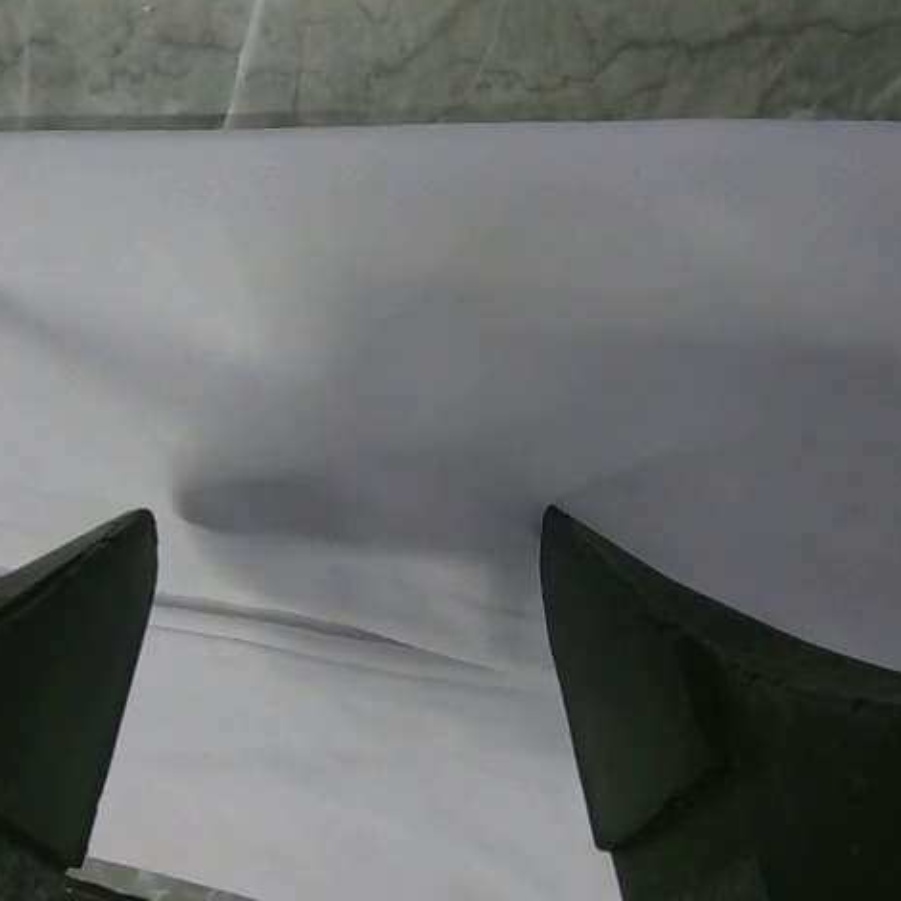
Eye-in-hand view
### if the hand moves 0.057 m straight ahead, does it still fall short of the white cloth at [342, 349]
Return a boolean.
False

